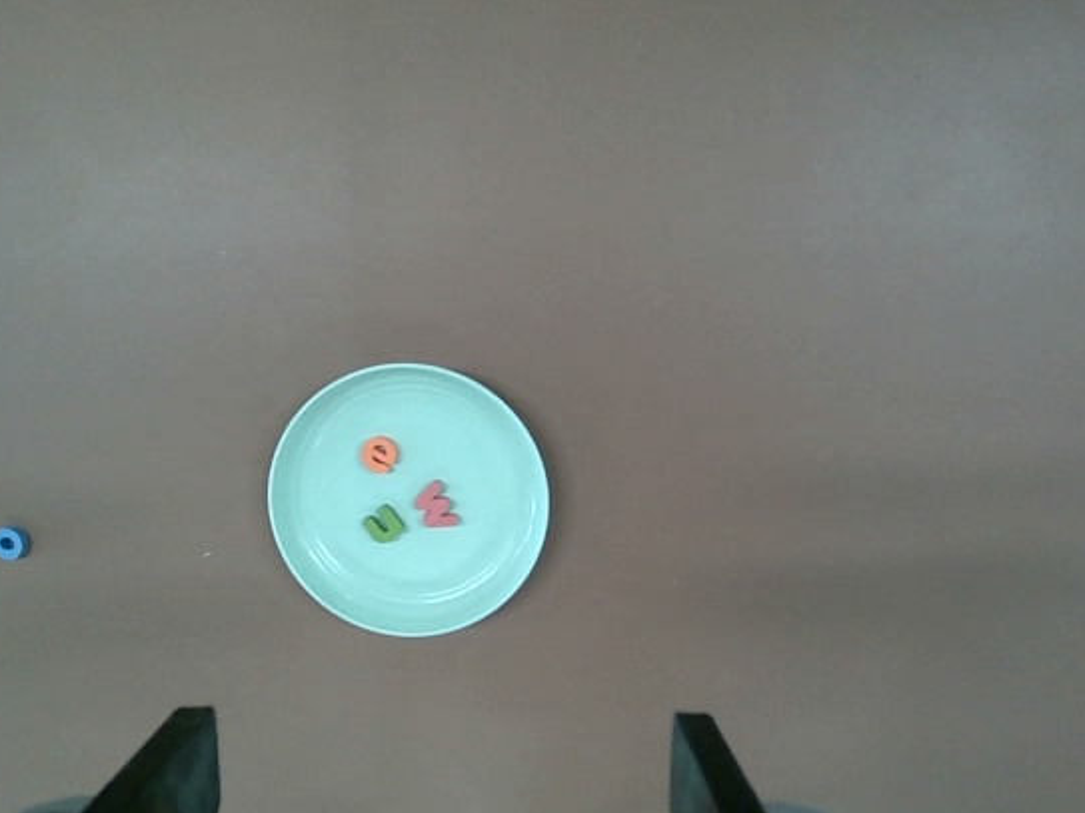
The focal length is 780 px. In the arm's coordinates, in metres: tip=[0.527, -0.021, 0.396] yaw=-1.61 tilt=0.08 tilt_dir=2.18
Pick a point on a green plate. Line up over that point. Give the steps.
Green plate: pixel (318, 546)
Spot straight below the gripper: (516, 444)
Gap right in the picture ≈ -0.147 m
Gap up in the picture ≈ -0.077 m
Picture right, in the arm's axes = (cos(yaw), sin(yaw)) = (cos(-1.61), sin(-1.61)) = (-0.039, -0.999)
Picture up, in the arm's axes = (-sin(yaw), cos(yaw)) = (0.999, -0.039)
Move = gap right · picture right + gap up · picture up = -0.147 · (-0.039, -0.999) + (-0.077) · (0.999, -0.039) = (-0.071, 0.150) m
New position = tip + move = (0.527, -0.021) + (-0.071, 0.150) = (0.456, 0.129) m
Distance to move = √((-0.071)² + 0.150²) = 0.166 m
Lined up before moving (within 0.02 m)? 0.166 ≥ 0.02, so no
